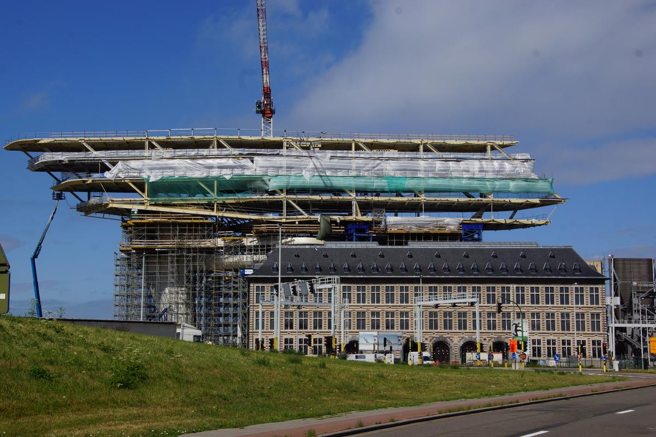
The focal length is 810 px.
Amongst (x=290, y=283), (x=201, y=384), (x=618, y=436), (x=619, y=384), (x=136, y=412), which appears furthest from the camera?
(x=290, y=283)

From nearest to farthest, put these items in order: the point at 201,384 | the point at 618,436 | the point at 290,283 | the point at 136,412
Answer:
the point at 618,436, the point at 136,412, the point at 201,384, the point at 290,283

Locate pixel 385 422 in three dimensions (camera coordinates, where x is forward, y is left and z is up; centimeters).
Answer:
(2548, -180, -644)

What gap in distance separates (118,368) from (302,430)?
890 centimetres

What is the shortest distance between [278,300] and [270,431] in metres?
43.8

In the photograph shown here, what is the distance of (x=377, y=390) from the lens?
36.8m

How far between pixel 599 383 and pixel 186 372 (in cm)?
2740

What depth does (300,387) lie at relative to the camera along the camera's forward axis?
113 feet

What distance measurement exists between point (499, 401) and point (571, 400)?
477 cm

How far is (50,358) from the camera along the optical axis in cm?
2912

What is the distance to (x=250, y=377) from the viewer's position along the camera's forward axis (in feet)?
112

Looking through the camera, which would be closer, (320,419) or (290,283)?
(320,419)

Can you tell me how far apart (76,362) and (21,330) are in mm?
3531

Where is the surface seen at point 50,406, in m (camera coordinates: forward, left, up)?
(25.06, 8.62, -5.84)

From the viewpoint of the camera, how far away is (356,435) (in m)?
23.4

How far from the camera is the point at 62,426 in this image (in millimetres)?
23062

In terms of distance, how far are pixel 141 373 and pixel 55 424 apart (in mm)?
6294

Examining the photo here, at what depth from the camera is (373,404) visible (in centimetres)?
3200

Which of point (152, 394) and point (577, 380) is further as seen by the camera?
point (577, 380)

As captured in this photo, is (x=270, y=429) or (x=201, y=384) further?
(x=201, y=384)

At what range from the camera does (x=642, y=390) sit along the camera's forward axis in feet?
144

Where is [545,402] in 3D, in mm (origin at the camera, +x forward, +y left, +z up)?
(34844, -9370, -7956)

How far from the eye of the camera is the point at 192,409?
27438mm
